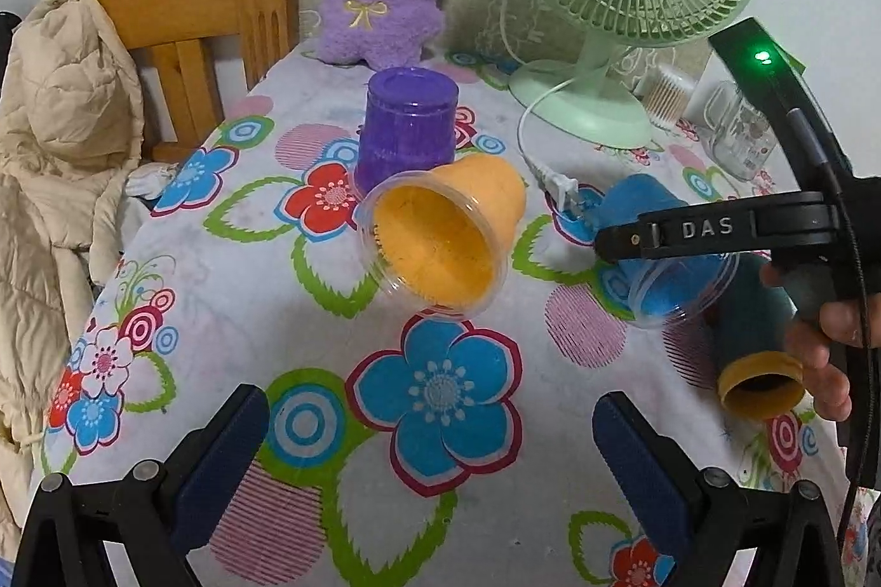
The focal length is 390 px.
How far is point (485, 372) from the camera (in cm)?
19.3
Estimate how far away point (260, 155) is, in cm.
27.6
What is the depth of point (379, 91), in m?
0.201
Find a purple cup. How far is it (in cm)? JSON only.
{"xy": [408, 129], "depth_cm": 20.5}
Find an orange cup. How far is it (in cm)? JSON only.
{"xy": [450, 240], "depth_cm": 23.1}
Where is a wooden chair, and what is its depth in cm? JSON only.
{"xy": [197, 45], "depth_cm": 40.4}
